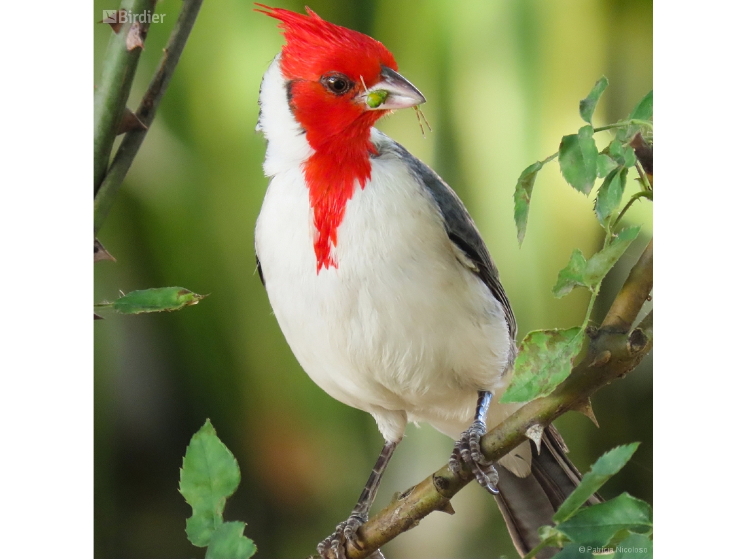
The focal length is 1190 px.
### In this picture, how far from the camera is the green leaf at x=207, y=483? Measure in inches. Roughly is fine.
About 12 inches

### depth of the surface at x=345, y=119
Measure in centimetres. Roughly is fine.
About 32 centimetres

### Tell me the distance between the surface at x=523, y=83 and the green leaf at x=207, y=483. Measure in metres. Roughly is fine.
About 0.14 metres

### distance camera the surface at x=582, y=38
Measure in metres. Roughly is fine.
About 0.33 metres

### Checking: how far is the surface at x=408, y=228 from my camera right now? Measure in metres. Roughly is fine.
About 0.31 metres

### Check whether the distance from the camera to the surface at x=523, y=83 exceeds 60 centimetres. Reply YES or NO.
NO

